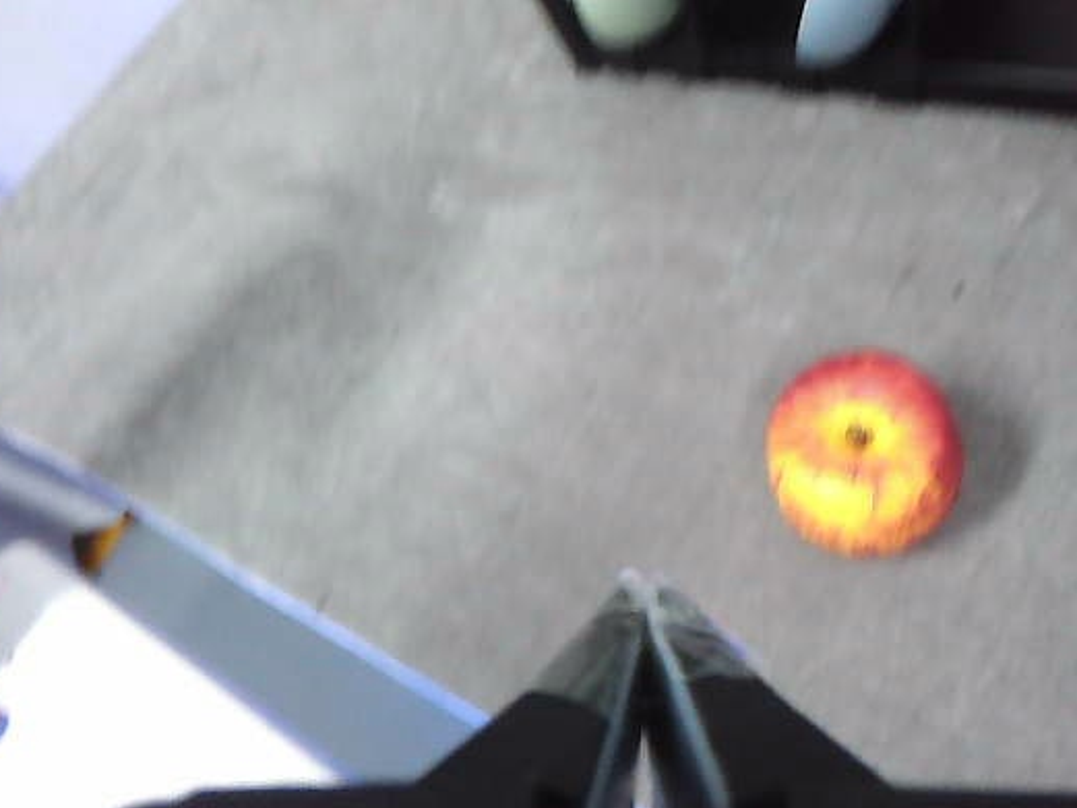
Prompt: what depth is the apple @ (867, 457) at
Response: 31.6 cm

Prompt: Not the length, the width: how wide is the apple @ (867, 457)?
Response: 6.6 cm

